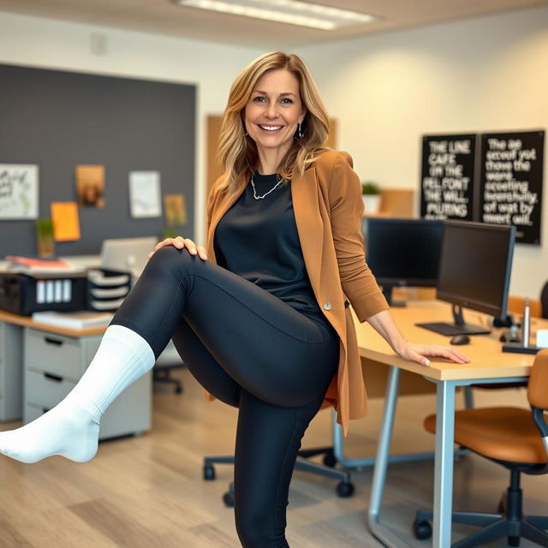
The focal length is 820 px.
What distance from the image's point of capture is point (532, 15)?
5637 millimetres

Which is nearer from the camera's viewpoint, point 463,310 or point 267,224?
point 267,224

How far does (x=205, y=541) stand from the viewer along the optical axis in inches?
118

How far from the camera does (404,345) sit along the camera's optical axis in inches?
93.9

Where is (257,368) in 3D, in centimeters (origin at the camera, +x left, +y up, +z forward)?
(4, -21, 185)

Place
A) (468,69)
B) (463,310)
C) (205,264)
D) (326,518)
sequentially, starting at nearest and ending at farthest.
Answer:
(205,264) → (326,518) → (463,310) → (468,69)

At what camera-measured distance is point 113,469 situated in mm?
3795

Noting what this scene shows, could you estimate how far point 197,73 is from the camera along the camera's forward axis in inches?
278

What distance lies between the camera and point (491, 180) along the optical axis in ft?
19.8

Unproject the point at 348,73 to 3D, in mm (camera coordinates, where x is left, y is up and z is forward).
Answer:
(-637, 1726, 7051)

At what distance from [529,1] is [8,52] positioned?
3662mm

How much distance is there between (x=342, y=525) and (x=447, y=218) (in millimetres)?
3608

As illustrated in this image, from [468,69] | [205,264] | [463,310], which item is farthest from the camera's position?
[468,69]

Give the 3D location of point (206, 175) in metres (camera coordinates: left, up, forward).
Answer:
(0.59, 0.87, 7.20)

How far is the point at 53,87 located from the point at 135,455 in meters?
3.34

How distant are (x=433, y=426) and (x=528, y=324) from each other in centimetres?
51

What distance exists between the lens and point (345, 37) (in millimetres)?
6887

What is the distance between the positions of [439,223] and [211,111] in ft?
11.6

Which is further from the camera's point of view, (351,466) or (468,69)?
(468,69)

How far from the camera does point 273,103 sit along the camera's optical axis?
2.02 m

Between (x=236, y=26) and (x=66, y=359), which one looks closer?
(x=66, y=359)

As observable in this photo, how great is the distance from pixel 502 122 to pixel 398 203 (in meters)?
1.11

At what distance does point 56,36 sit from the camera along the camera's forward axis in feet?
20.3
